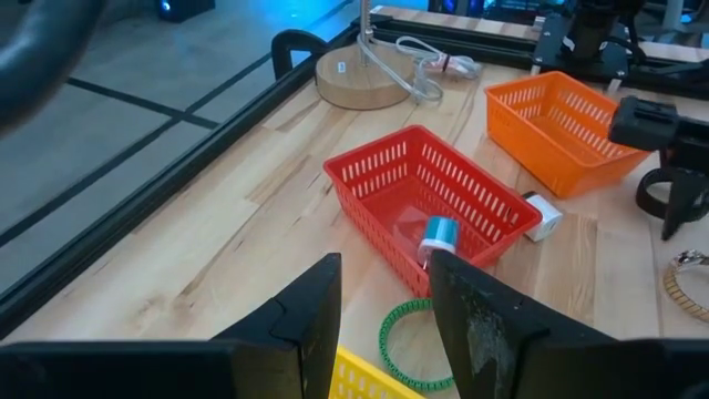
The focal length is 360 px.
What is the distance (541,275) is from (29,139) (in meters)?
2.633

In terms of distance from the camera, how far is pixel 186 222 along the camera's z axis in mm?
353

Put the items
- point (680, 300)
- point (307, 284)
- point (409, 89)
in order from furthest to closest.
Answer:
point (409, 89) > point (680, 300) > point (307, 284)

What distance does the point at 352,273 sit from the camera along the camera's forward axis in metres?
0.307

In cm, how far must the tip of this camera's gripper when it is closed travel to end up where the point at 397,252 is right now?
16.5

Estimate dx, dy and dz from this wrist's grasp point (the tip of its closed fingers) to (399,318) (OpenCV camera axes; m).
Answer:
(0.023, 0.070, 0.167)

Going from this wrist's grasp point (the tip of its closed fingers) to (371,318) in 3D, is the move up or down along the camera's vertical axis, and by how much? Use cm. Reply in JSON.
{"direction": "down", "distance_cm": 7.1}

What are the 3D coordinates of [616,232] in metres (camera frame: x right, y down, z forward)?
(0.240, 0.027, 0.329)

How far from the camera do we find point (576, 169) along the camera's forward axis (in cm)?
32.0

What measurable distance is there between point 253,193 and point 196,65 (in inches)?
103.11

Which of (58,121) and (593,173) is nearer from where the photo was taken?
(593,173)

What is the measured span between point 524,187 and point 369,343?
0.758 feet

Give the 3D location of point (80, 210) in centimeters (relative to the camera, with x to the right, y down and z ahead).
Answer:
(-123.4, 3.2, 158.3)

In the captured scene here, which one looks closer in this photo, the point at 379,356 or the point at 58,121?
the point at 379,356

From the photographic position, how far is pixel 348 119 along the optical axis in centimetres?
47.1

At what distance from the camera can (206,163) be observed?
41.1cm

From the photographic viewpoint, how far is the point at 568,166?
32.7 cm

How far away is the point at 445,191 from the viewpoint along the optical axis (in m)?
0.353

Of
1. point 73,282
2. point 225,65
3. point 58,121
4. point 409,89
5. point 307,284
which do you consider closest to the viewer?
point 307,284

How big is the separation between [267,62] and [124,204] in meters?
2.488

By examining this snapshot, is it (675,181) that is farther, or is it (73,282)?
(73,282)

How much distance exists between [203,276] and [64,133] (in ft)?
7.664

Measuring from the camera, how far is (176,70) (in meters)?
2.537

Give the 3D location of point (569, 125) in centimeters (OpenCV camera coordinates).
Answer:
(25.4, -9.2, 42.5)

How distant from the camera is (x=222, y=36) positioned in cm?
296.0

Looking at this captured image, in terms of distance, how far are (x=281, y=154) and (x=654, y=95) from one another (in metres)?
0.513

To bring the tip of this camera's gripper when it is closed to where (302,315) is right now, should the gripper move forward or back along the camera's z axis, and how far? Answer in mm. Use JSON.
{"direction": "back", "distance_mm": 43}
